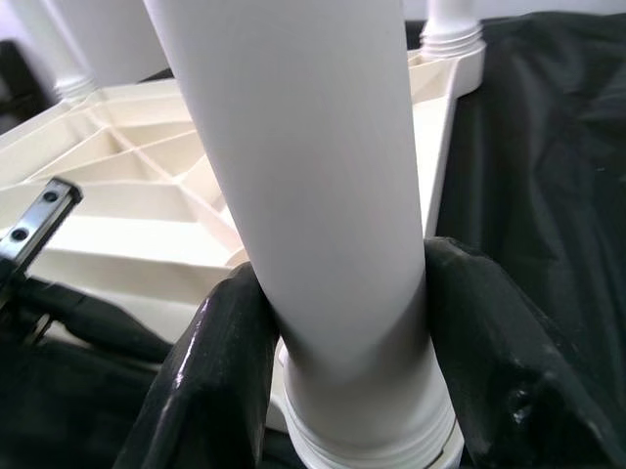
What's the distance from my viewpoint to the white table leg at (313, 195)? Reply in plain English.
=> Depth: 6 cm.
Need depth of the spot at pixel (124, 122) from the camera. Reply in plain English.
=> It's about 35 cm away.
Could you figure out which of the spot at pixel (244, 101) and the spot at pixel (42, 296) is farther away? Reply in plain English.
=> The spot at pixel (42, 296) is more distant.
